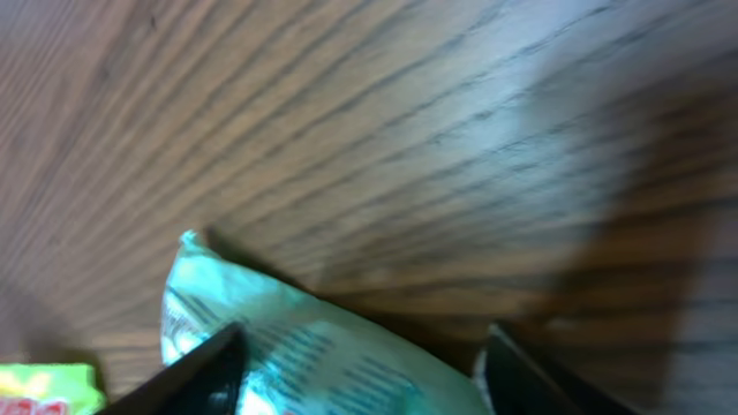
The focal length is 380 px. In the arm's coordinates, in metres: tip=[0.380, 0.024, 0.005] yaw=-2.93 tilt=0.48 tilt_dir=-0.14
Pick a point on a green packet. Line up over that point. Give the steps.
Green packet: pixel (44, 390)
Spot straight below the gripper: (392, 309)
Offset right in the picture ≈ -0.216 m
Offset up in the picture ≈ -0.108 m
Picture right, in the arm's axes = (cos(yaw), sin(yaw)) = (cos(-2.93), sin(-2.93)) = (-0.978, -0.210)
Picture up, in the arm's axes = (-sin(yaw), cos(yaw)) = (0.210, -0.978)
Move = offset right × picture right + offset up × picture up = -0.216 × (-0.978, -0.210) + (-0.108) × (0.210, -0.978) = (0.189, 0.151) m
Goal = tip + move = (0.380, 0.024) + (0.189, 0.151) = (0.569, 0.175) m
Distance to move = √(0.189² + 0.151²) = 0.242 m
Lined up before the move (within 0.02 m)? 0.242 ≥ 0.02, so no
